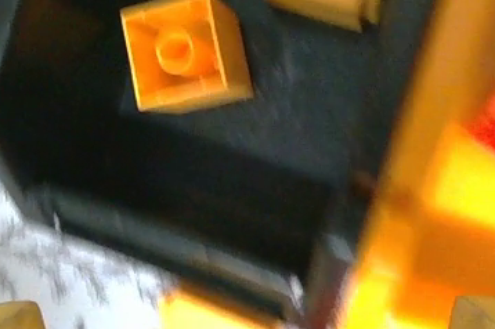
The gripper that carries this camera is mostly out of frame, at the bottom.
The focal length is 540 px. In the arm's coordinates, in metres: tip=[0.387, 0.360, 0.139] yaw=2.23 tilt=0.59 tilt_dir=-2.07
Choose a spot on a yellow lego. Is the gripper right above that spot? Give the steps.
Yellow lego: at (188, 64)
Where the gripper would land: (298, 266)
Offset right in the picture ≈ -0.038 m
Offset up in the picture ≈ 0.062 m
Picture right, in the arm's axes = (cos(yaw), sin(yaw)) = (cos(2.23), sin(2.23)) = (-0.612, 0.790)
Picture up, in the arm's axes = (-sin(yaw), cos(yaw)) = (-0.790, -0.612)
Move = offset right × picture right + offset up × picture up = -0.038 × (-0.612, 0.790) + 0.062 × (-0.790, -0.612) = (-0.026, -0.068) m
Target = tip + move = (0.387, 0.360) + (-0.026, -0.068) = (0.361, 0.292) m
Distance to move = √((-0.026)² + (-0.068)²) = 0.073 m
Lined up (within 0.02 m)? 0.073 ≥ 0.02, so no
